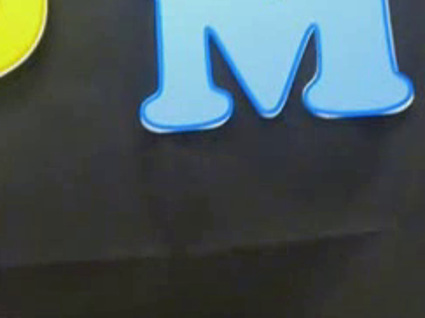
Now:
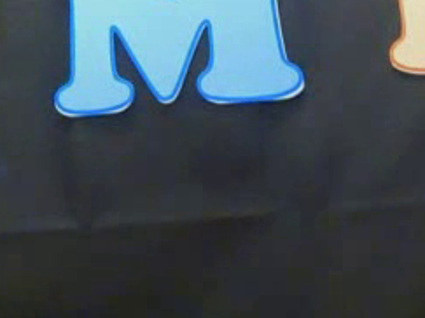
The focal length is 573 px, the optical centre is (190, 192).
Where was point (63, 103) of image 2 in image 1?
[151, 118]
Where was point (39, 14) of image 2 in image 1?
[109, 9]
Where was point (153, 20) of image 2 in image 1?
[253, 21]
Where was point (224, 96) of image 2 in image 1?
[332, 110]
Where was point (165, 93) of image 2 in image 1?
[268, 106]
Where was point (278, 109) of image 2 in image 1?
[386, 123]
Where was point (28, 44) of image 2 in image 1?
[94, 43]
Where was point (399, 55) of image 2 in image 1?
out of view
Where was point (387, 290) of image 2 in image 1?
out of view
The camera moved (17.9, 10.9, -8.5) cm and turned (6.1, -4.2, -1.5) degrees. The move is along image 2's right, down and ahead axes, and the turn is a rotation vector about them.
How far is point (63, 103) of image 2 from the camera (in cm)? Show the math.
Same point in image 1: (151, 118)
Lens distortion: too large to triangulate
Estimated depth ≈ 77.9 cm
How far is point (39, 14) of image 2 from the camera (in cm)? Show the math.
Same point in image 1: (109, 9)
Lens distortion: too large to triangulate
Estimated depth ≈ 77.1 cm
